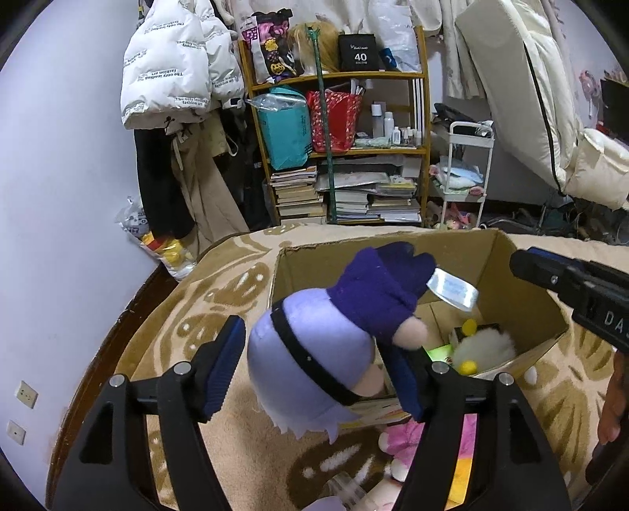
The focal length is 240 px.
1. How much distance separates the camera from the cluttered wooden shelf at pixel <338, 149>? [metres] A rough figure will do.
Around 0.90 metres.
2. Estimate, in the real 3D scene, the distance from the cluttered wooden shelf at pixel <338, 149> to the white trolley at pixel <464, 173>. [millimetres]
Around 525 millimetres.
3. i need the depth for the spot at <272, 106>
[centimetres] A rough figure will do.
Around 76 centimetres.
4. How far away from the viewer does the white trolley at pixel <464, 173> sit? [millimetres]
Around 792 millimetres.
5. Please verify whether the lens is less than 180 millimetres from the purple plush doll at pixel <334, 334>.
Yes.
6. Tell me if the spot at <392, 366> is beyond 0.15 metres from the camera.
No.
